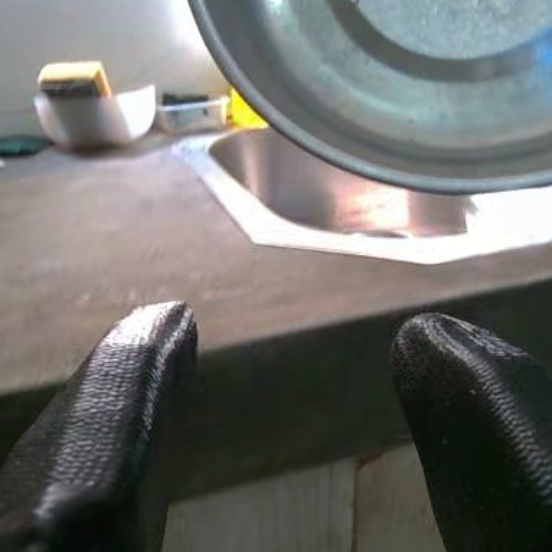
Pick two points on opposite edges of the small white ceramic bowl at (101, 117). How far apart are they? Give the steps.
Real span ≈ 12.0 cm
Opposite edges: (39, 122), (154, 114)
Apparent span = √((154 - 39)² + (122 - 114)²) = 115 px
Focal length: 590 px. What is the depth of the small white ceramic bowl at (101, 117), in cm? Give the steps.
Distance = focal length × real span / apparent span = 590 × 12.0 / 115 = 61.6 cm
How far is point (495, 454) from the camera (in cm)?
6.6
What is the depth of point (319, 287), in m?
0.247
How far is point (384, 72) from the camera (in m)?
0.171
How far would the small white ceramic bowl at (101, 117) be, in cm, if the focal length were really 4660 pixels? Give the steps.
Distance = focal length × real span / apparent span = 4660 × 12.0 / 115 = 486.3 cm
